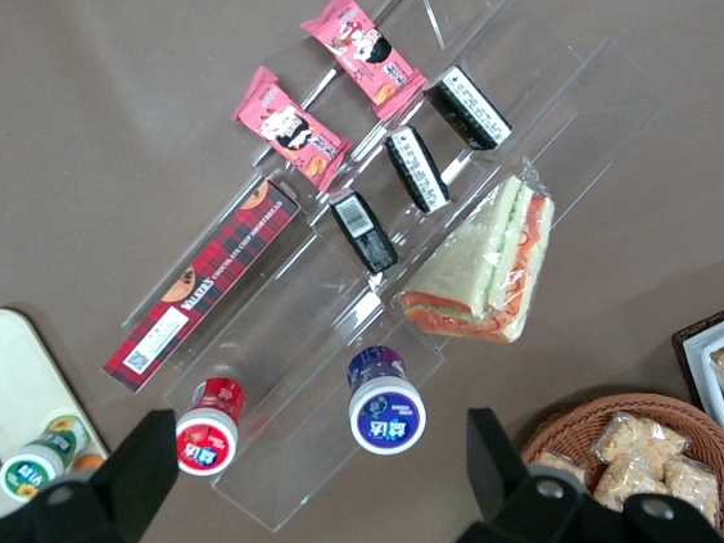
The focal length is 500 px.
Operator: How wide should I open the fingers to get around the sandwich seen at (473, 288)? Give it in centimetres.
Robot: Around 7.8 centimetres across.
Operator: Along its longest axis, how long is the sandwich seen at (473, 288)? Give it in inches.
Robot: Probably 5.6 inches.
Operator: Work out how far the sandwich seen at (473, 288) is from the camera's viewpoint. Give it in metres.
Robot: That's 0.325 metres.
